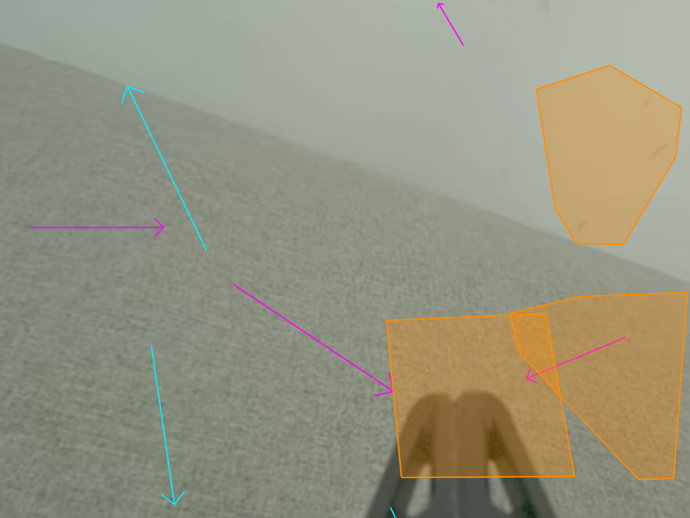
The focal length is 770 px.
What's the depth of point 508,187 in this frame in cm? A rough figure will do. 63cm
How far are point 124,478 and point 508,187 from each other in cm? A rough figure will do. 50cm
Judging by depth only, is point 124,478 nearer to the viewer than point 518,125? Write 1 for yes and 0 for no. 1
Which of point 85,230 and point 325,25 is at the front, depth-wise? point 85,230
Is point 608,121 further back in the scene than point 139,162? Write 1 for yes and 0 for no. 1
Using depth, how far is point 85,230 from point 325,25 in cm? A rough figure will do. 37cm
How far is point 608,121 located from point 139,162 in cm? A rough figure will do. 41cm
